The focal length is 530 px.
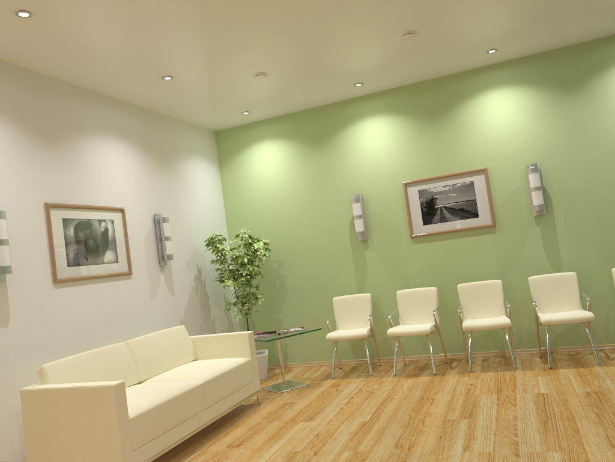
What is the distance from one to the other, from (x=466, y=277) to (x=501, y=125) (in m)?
1.81

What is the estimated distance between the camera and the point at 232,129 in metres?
7.42

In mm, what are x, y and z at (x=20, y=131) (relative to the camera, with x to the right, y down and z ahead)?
(-2400, -830, 4447)

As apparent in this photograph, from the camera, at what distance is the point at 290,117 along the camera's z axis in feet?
23.3

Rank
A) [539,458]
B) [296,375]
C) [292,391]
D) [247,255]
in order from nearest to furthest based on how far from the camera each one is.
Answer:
[539,458], [292,391], [296,375], [247,255]

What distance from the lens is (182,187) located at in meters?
6.56

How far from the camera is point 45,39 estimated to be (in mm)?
4121

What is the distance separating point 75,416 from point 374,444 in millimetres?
2123

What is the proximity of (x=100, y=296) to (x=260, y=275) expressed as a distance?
7.81 feet

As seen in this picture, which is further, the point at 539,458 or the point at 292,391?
the point at 292,391

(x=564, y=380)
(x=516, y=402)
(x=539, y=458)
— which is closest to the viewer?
(x=539, y=458)

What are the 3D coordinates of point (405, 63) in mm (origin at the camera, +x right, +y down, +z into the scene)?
(1063, -1811, 5767)

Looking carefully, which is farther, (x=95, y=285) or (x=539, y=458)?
(x=95, y=285)

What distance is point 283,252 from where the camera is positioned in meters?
7.14

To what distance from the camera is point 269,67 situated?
5351mm

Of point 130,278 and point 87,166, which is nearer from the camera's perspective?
point 87,166

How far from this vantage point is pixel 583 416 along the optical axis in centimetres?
388

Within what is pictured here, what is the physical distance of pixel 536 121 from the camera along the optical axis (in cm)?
602

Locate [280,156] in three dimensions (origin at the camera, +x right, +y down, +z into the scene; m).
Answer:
(-0.36, -1.00, 7.16)

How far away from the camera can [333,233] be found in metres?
6.89

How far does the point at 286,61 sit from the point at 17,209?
9.07 feet

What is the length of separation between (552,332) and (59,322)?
16.7 feet

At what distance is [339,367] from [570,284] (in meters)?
2.85
